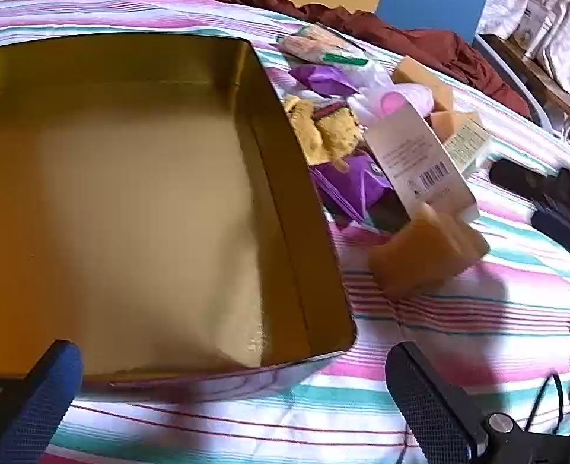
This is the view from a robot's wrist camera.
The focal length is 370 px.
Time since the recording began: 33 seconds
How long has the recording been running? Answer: 33 seconds
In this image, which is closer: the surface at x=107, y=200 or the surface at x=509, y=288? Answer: The surface at x=107, y=200, by the look of it.
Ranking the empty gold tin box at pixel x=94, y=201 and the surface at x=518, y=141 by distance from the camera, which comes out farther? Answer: The surface at x=518, y=141 is more distant.
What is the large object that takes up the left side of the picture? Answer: It is an empty, open gold-coloured box.
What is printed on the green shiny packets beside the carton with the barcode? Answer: The shiny packets there are purple, not green.
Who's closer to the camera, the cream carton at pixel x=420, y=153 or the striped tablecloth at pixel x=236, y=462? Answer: The striped tablecloth is the nearer one.
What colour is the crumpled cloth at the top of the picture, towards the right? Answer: Reddish brown
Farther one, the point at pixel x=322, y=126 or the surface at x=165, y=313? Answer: The point at pixel x=322, y=126 is farther.
